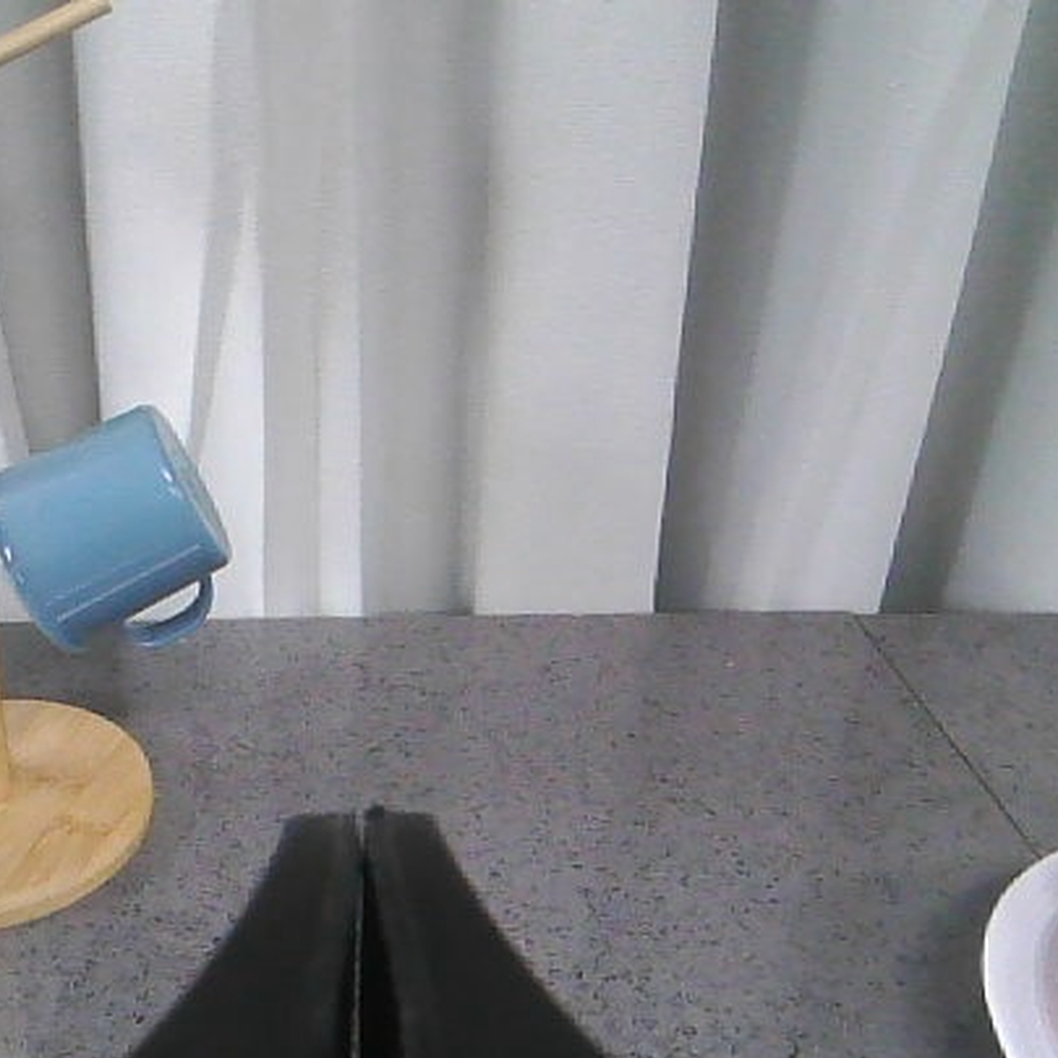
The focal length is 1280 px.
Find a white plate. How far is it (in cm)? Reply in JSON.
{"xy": [1027, 986], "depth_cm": 41.3}
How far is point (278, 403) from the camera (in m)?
0.606
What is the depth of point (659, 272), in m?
0.580
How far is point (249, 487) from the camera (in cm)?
63.3
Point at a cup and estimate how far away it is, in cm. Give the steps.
Position in the image: (105, 523)
Edges: (13, 582), (211, 501)
Apparent size = √((211 − 13)² + (582 − 501)²) = 214 px
Actual size ≈ 7.5 cm
Depth = focal length × actual size ÷ apparent size = 1280 × 7.5 ÷ 214 = 44.9 cm
